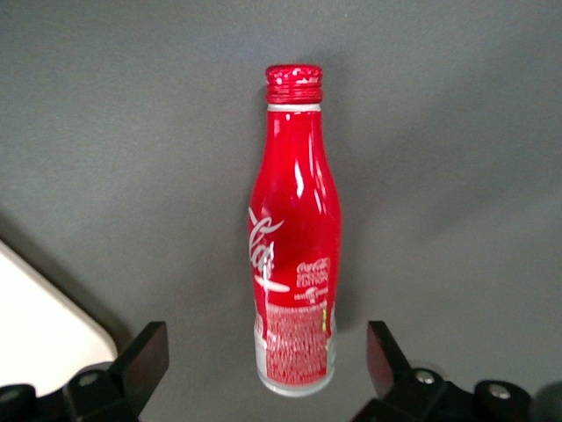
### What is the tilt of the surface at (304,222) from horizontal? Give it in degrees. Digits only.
16

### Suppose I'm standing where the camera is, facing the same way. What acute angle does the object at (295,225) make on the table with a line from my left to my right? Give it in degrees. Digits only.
88

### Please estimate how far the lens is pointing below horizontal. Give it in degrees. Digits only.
71

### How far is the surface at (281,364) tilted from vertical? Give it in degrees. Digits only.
67

